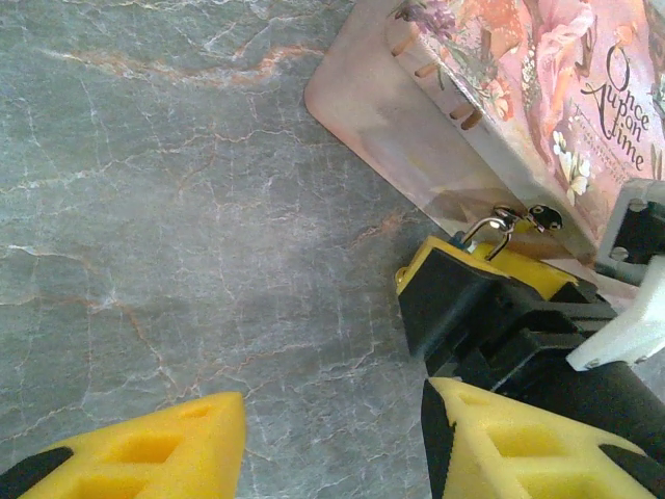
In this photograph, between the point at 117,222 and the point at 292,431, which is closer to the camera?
the point at 117,222

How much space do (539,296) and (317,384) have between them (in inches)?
4.65

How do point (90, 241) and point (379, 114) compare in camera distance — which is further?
point (379, 114)

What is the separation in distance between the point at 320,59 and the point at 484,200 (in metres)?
0.12

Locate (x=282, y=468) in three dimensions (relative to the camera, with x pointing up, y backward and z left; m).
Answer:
(-0.110, -0.206, 0.023)

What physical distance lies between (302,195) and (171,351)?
0.10 meters

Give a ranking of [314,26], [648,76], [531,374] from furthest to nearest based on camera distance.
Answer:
[648,76], [314,26], [531,374]

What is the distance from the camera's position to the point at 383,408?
24.1 centimetres

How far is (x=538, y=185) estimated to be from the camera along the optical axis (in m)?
0.19

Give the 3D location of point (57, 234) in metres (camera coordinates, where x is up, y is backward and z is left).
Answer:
(0.006, -0.161, 0.107)

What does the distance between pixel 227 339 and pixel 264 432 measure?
51 mm

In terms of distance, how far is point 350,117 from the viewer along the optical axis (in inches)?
8.23

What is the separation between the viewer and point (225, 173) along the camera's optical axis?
0.20 m

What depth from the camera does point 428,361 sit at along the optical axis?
0.672 ft

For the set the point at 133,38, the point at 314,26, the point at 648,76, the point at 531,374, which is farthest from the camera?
the point at 648,76

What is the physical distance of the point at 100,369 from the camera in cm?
16.6

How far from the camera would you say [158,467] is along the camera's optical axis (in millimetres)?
62

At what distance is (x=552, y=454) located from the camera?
65mm

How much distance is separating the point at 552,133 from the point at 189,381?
0.21 metres

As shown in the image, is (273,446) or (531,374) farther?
(273,446)

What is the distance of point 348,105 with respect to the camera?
20.1 centimetres

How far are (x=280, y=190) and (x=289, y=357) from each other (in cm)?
8.6

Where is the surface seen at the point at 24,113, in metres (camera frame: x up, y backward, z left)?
(0.053, -0.157, 0.118)
